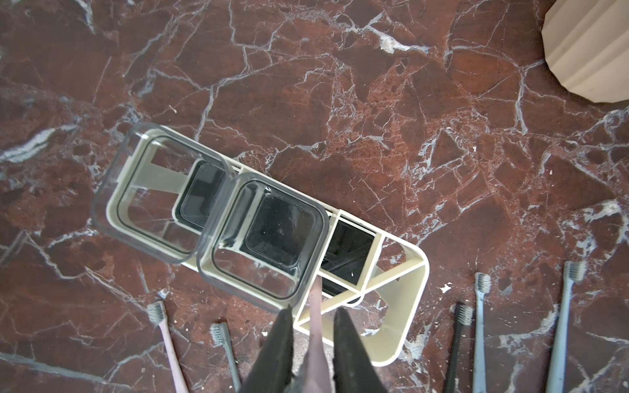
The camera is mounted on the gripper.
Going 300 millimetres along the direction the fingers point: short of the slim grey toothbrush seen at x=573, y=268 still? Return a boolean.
false
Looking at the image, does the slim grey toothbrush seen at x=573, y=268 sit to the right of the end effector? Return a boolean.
true
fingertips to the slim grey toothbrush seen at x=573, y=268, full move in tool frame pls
314 millimetres right, 105 millimetres down and 137 millimetres forward
